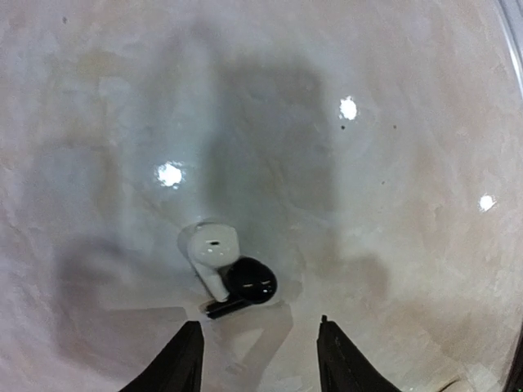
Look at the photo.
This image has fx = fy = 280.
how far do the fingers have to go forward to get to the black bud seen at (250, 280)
0.4 in
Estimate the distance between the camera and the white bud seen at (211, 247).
3.7 in
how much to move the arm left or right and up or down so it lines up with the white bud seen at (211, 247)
Left 0.7 in and up 1.2 in
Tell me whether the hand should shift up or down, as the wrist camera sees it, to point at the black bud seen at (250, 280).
Up
